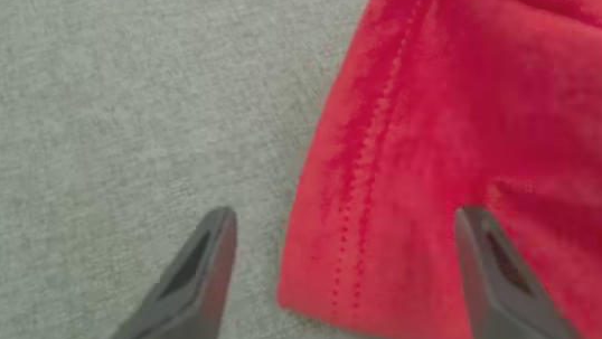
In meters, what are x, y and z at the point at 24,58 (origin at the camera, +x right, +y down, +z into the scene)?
(-0.086, -0.034, 0.174)

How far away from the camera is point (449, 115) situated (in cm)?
12.7

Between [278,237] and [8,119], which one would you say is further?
[8,119]

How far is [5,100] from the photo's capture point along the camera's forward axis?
6.42 inches

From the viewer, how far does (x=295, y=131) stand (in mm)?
158

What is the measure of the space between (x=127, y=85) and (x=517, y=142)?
113mm

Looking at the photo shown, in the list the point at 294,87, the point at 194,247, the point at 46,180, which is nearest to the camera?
the point at 194,247

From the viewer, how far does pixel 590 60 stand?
10.4 cm

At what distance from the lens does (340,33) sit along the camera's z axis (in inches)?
7.35

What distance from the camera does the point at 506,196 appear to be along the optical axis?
12.6 centimetres

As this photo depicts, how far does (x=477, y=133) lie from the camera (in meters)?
0.125

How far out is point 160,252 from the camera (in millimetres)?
134

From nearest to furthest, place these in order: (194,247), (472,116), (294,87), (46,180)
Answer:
(194,247) → (472,116) → (46,180) → (294,87)

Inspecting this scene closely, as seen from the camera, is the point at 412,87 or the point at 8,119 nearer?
the point at 412,87

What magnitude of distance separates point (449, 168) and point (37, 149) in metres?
0.110

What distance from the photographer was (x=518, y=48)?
112 mm

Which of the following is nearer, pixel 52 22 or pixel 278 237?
pixel 278 237

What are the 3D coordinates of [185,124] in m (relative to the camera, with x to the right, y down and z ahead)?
(-0.033, -0.013, 0.158)

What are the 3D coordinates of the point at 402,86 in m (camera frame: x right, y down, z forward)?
(0.024, -0.019, 0.126)

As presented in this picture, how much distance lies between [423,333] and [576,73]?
0.214 ft

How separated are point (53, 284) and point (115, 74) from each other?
0.070 m

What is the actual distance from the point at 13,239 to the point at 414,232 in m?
0.097

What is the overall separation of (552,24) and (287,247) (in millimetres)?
74
